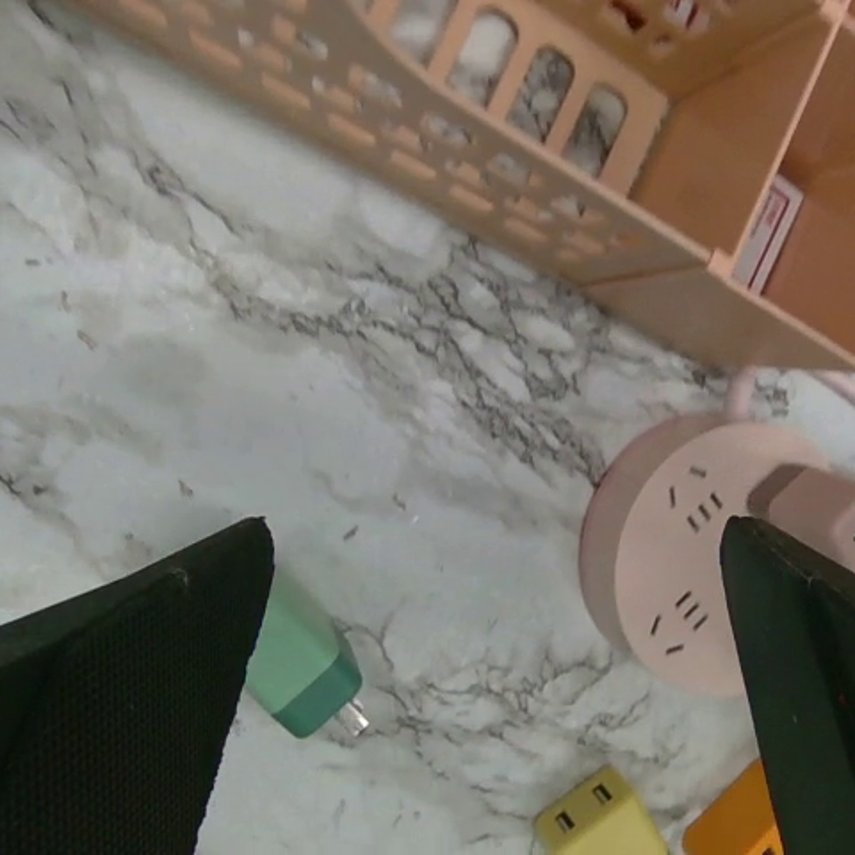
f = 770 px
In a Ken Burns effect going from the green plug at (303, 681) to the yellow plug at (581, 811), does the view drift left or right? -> right
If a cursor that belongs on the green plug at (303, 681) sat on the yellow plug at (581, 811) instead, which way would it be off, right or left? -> right
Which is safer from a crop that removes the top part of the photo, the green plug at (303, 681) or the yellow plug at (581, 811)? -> the yellow plug
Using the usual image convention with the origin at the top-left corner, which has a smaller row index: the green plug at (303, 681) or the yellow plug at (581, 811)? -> the green plug
